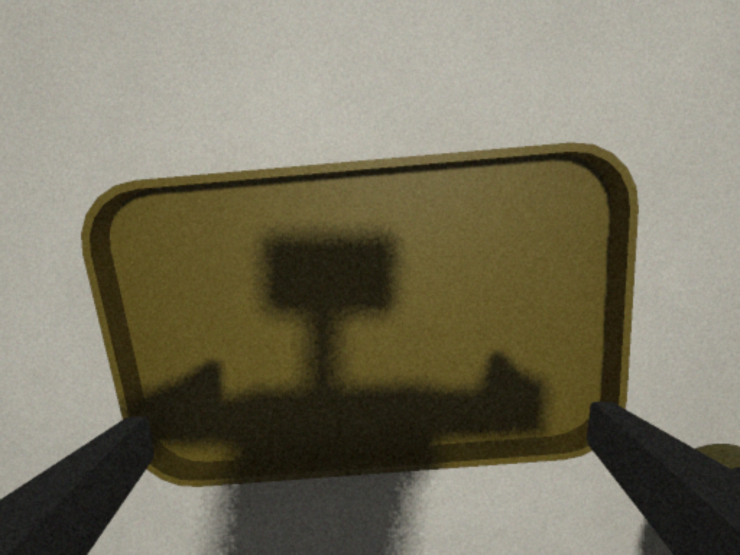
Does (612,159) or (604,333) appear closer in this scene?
(612,159)

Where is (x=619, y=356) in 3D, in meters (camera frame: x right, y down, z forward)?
(0.095, 0.030, 0.159)

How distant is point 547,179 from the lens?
0.507 feet

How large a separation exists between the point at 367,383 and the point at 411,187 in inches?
3.20

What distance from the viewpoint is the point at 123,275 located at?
0.162 metres

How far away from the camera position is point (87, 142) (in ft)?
0.506

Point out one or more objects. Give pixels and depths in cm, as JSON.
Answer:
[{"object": "tray", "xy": [367, 311], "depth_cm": 16.6}]

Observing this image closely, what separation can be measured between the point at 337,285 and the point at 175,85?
0.305ft

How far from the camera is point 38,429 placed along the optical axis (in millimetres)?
181

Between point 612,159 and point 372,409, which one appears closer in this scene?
point 612,159

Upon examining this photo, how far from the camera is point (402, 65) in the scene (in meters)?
0.148

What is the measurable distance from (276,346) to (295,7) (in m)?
0.124

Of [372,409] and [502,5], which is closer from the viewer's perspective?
[502,5]

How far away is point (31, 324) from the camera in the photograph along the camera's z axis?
0.170 m

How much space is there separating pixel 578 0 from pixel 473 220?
82mm

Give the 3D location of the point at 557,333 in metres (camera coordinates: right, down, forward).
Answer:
(0.075, 0.022, 0.168)

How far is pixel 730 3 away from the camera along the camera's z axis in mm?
144

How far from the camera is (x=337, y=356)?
17.0 centimetres
